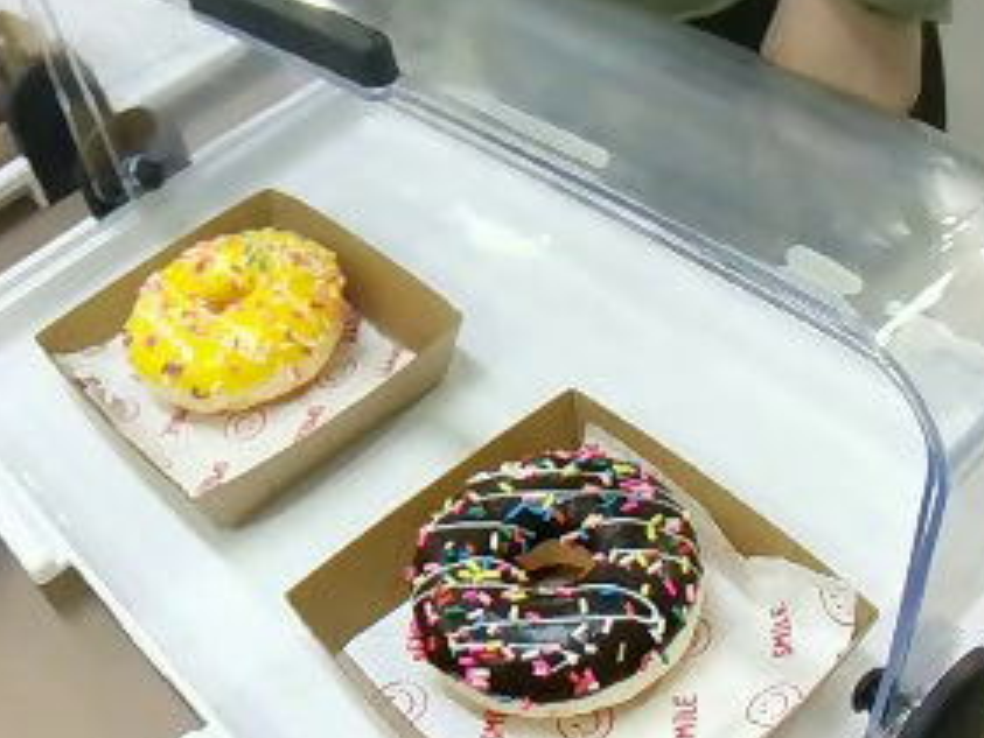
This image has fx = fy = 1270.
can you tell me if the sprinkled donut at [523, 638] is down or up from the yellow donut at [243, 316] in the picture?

Down

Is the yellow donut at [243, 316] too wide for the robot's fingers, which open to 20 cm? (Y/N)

N

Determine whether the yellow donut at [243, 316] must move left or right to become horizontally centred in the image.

Right

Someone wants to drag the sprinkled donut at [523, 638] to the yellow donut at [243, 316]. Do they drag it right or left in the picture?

Left

